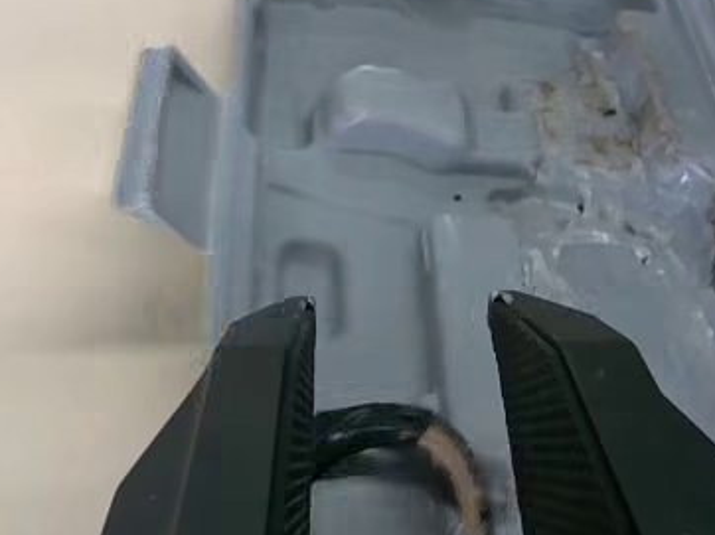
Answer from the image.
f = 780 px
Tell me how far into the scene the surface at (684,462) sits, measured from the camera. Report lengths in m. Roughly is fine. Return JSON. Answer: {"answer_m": 0.06}
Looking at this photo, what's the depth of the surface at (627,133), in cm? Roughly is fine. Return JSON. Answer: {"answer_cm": 20}
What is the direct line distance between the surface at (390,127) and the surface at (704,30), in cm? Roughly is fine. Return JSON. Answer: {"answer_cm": 9}
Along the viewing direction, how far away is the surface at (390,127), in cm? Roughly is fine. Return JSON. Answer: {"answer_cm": 18}
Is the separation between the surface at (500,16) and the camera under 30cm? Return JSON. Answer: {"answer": true}
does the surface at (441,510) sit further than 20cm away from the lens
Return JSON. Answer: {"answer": false}
